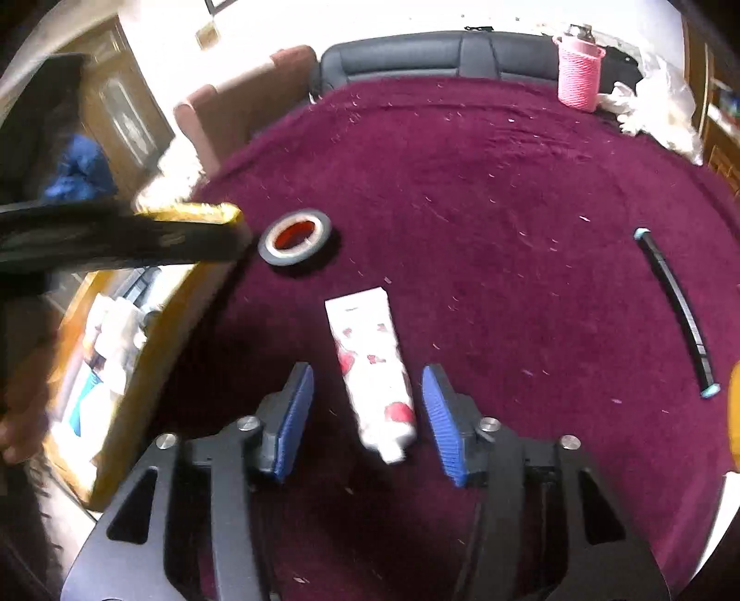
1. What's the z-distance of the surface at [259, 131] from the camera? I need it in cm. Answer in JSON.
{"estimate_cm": 118.8}
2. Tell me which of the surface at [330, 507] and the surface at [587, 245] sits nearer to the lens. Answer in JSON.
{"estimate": "surface at [330, 507]"}
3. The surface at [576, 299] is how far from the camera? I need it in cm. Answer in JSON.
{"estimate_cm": 14.6}
